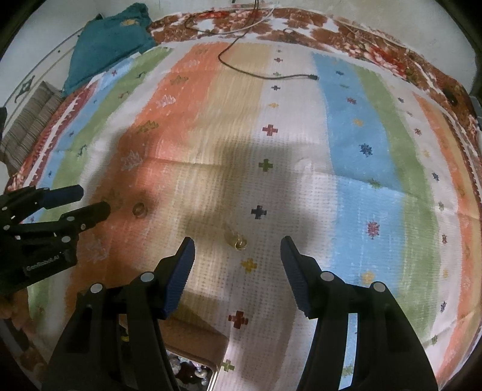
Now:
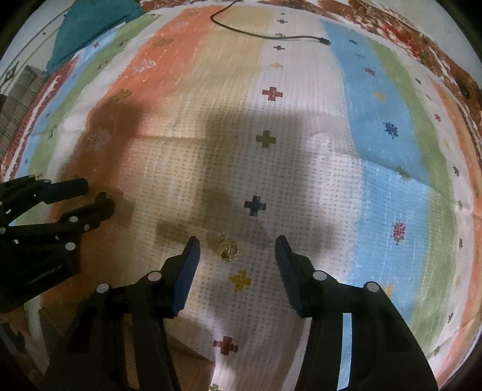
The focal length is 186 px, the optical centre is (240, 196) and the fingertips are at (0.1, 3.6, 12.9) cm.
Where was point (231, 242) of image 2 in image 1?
[242, 237]
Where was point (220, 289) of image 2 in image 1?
[234, 272]
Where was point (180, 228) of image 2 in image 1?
[205, 229]
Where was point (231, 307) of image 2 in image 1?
[242, 285]
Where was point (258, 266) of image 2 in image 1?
[262, 254]
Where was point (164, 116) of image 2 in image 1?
[188, 147]
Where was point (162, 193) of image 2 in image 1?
[190, 204]
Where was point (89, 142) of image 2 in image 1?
[123, 163]
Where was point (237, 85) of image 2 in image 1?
[243, 123]
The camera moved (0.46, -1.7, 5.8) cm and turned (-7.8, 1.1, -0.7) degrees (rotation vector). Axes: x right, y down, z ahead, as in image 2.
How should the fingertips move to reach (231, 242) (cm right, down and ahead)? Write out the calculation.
Match in image 1: (242, 237)
Lens distortion: small
With the camera's turn undone = (242, 237) rotated by (7.8, -1.1, 0.7) degrees = (238, 211)
Shift in y = 211 − 242 = -31 px
Pixels from centre = 211 − 196 = 15 px
Depth = (focal length × move down − pixels from centre × move ahead) ÷ shift = (186 × (-1.7) − 15 × 5.8) ÷ (-31) = (-316.2 − 87) ÷ (-31) = -403.2 ÷ (-31) = 13.0 cm
Right of the camera = (x − centre x) × depth ÷ focal length = (231 − 240) × 13.0 ÷ 186 = -0.6 cm
Down from the camera = (y − centre y) × depth ÷ focal length = (242 − 196) × 13.0 ÷ 186 = 3.2 cm
From the fingertips = (right, down, depth) − fingertips = (-0.6, 3.2, 13.0) − (0.1, 3.6, 12.9) = (-0.7, -0.4, 0.1) cm
Would closing now pinch that exact spot? yes
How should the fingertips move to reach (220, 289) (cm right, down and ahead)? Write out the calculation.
Match in image 1: (234, 272)
Lens distortion: too large to triangulate
Estimated depth ≈ 12.1 cm
Right of the camera ≈ -1.5 cm
Down from the camera ≈ 6.7 cm
From the fingertips = (right, down, depth) − fingertips = (-1.5, 6.7, 12.1) − (0.1, 3.6, 12.9) = (-1.6, 3.1, -0.8) cm
Would closing now pinch that exact spot? no
